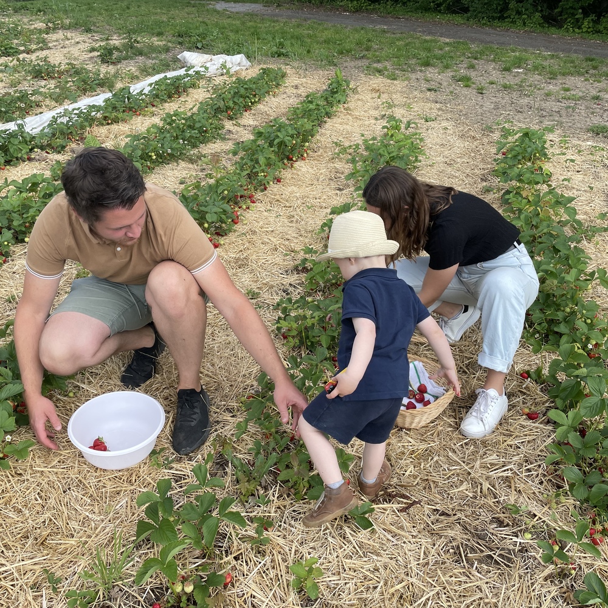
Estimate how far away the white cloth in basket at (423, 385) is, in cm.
284.0
